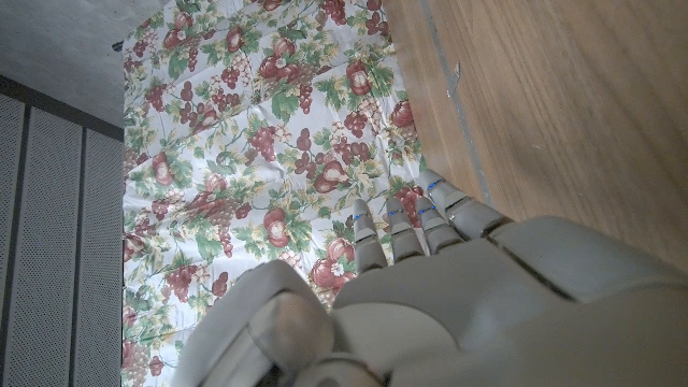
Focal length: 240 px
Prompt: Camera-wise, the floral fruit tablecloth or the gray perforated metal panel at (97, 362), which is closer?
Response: floral fruit tablecloth

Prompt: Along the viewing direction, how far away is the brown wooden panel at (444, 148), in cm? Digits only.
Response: 38.0

